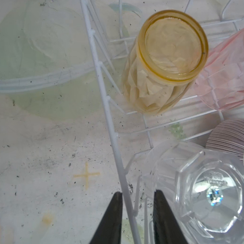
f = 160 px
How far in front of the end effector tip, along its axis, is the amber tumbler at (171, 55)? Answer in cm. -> About 7.8 cm.
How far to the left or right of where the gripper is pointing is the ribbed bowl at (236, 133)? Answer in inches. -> Close to 4.6 in to the right.
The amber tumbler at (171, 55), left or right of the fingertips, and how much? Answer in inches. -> 1.1 in to the right or so.
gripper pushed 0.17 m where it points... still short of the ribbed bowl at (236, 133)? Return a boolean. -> false
